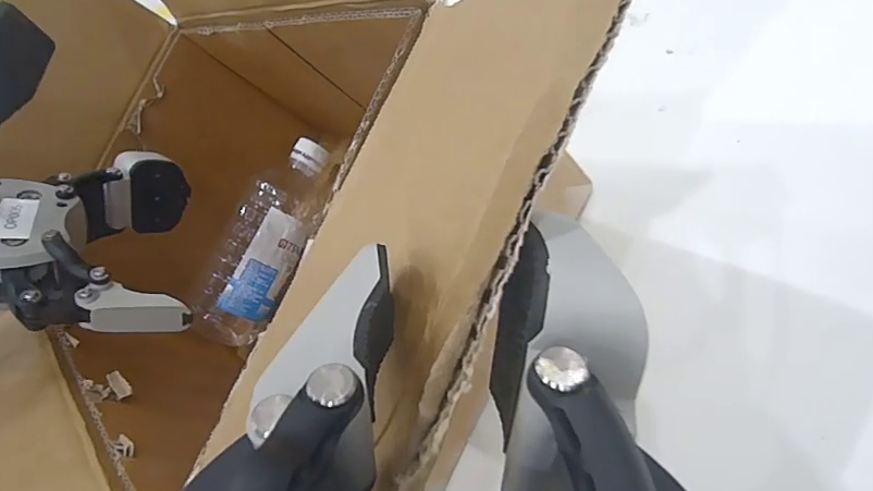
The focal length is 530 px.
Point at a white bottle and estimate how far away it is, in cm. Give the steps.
Pixel: (250, 274)
Endpoints: (215, 340), (314, 141)
Apparent size = √((314 - 215)² + (340 - 141)²) = 222 px
Actual size ≈ 17.9 cm
Depth = focal length × actual size / apparent size = 530 × 17.9 / 222 = 42.7 cm
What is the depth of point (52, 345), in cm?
28.7
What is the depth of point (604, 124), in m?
0.32
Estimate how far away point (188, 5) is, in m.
0.34
